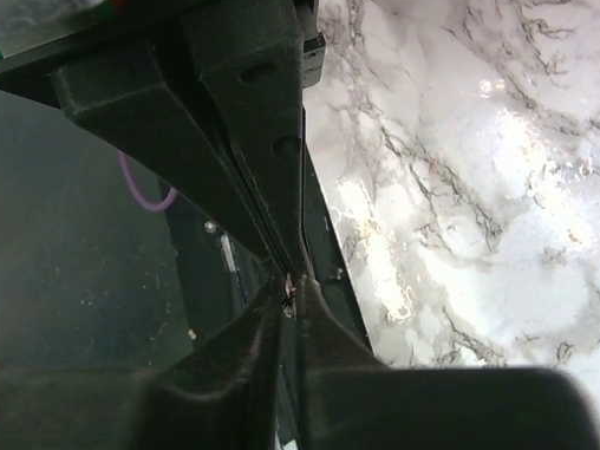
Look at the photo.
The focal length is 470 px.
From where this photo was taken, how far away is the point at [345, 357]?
0.083 metres
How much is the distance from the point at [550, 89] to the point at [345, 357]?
0.320 metres
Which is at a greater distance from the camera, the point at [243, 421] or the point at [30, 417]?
the point at [243, 421]
